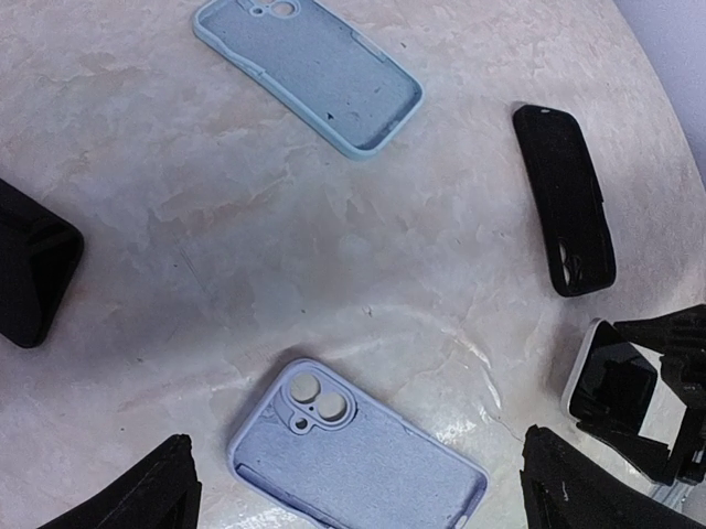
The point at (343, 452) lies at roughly 7.7in from the camera.
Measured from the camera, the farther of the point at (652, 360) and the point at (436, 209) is the point at (652, 360).
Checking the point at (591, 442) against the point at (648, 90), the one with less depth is the point at (591, 442).
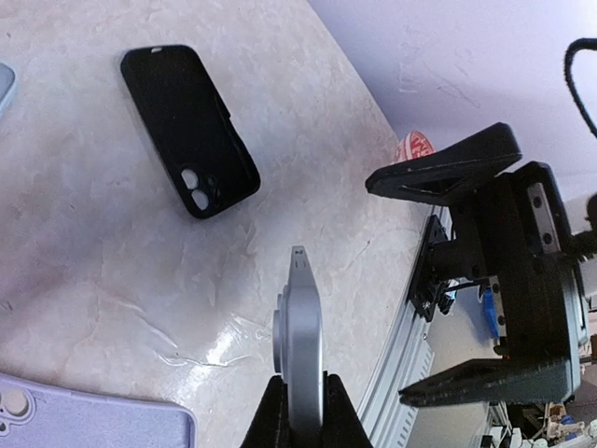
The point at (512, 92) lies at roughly 18.1in from the camera.
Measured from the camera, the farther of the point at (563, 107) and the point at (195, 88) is the point at (563, 107).
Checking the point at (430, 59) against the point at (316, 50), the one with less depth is the point at (316, 50).
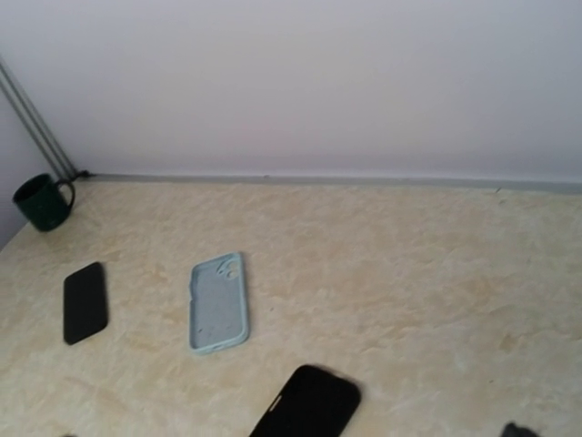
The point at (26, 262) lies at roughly 31.6in from the camera.
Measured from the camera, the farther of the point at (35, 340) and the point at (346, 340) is the point at (35, 340).
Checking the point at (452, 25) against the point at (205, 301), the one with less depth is the point at (452, 25).
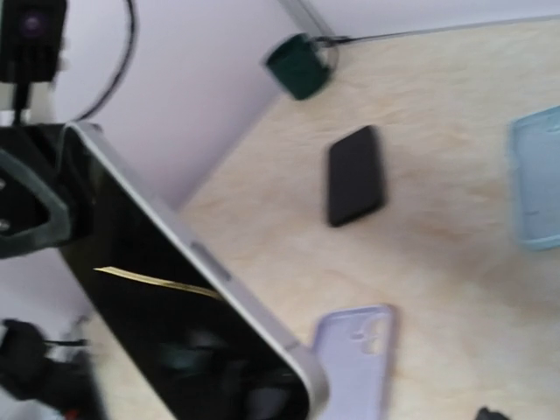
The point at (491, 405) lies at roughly 10.0in from the camera.
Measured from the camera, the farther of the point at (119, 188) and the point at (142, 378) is the point at (142, 378).
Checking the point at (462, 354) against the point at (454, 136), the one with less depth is the point at (462, 354).
